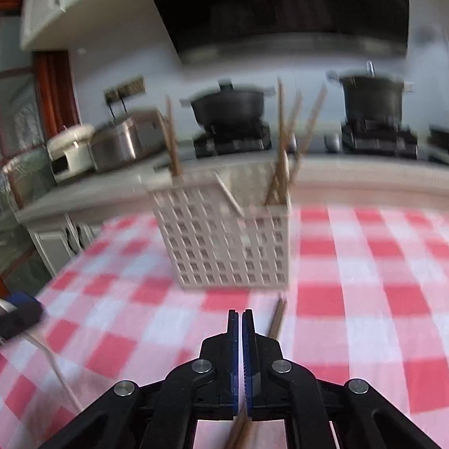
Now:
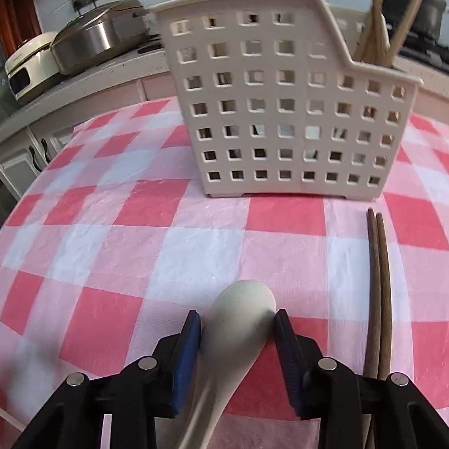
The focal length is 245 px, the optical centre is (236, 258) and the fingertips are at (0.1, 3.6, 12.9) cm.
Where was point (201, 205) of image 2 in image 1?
[178, 294]
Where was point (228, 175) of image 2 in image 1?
[192, 278]
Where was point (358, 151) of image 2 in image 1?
[262, 262]
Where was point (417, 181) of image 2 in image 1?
[334, 269]
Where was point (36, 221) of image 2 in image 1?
[74, 290]
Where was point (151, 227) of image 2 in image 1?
[149, 305]
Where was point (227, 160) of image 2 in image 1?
[190, 269]
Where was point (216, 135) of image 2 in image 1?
[183, 255]
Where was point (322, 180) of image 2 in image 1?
[246, 280]
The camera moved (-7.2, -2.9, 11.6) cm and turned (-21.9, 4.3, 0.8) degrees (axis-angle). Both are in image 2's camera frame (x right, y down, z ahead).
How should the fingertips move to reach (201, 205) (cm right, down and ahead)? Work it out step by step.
Same point in image 1: (178, 294)
Lens distortion: small
Corrected for the turn = (178, 294) rotated by (21.9, -4.3, -0.8) degrees = (157, 200)
Disparity in x = 157 - 201 = -44 px
Pixels from centre = 157 - 236 = -79 px
Depth = (focal length * move right - pixels from centre * move ahead) / disparity = (245 * (-7.2) - (-79) * 11.6) / (-44) = (-1764 - (-916.4)) / (-44) = -847.6 / (-44) = 19.3 cm
Right of the camera: about -2.8 cm
Down from the camera: about -4.3 cm
From the fingertips = (right, down, depth) - fingertips = (-2.8, -4.3, 19.3) - (0.1, 3.6, 12.9) = (-2.9, -7.9, 6.4) cm
Would closing now pinch that exact spot? no
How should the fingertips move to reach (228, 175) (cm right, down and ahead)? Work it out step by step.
Same point in image 1: (192, 278)
Lens distortion: small
Corrected for the turn = (192, 278) rotated by (21.9, -4.3, -0.8) degrees = (170, 182)
Disparity in x = 170 - 228 = -58 px
Pixels from centre = 170 - 236 = -66 px
Depth = (focal length * move right - pixels from centre * move ahead) / disparity = (245 * (-7.2) - (-66) * 11.6) / (-58) = (-1764 - (-765.6)) / (-58) = -998.4 / (-58) = 17.2 cm
Right of the camera: about -0.6 cm
Down from the camera: about -6.0 cm
From the fingertips = (right, down, depth) - fingertips = (-0.6, -6.0, 17.2) - (0.1, 3.6, 12.9) = (-0.7, -9.6, 4.3) cm
Would closing now pinch that exact spot? no
